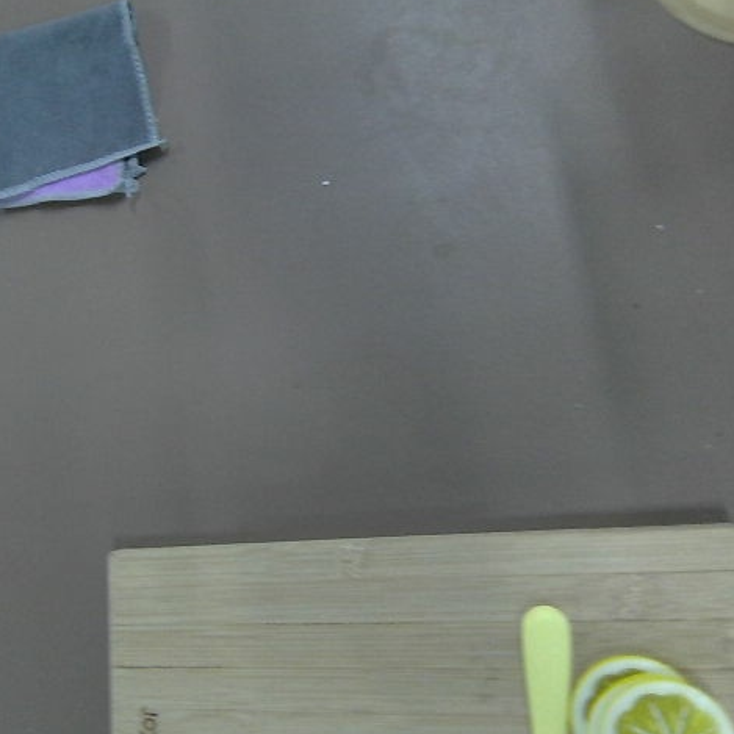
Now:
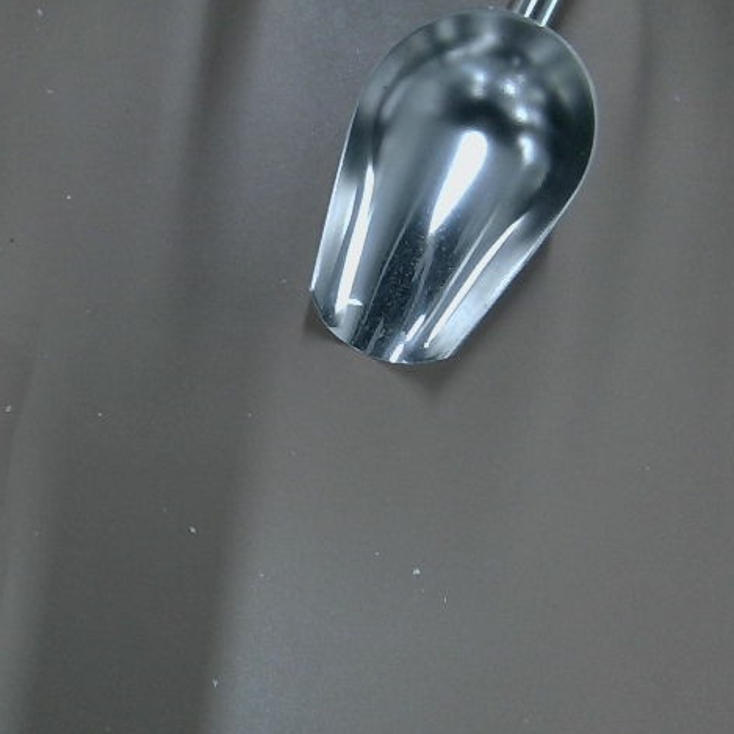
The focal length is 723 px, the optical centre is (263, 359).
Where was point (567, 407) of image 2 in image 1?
out of view
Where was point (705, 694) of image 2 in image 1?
out of view
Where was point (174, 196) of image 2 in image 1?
out of view
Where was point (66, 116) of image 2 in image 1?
[725, 309]
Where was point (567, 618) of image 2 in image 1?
out of view
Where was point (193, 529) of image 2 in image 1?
out of view
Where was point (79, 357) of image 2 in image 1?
out of view
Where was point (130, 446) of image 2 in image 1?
out of view
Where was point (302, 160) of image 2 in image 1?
out of view
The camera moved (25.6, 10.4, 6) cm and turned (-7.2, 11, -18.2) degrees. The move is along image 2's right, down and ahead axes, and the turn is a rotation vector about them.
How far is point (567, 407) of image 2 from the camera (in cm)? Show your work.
Same point in image 1: out of view, so can't triangulate
Depth by eye ≈ 32.2 cm
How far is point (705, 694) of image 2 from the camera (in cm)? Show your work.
Same point in image 1: out of view, so can't triangulate
Depth by eye ≈ 31.3 cm
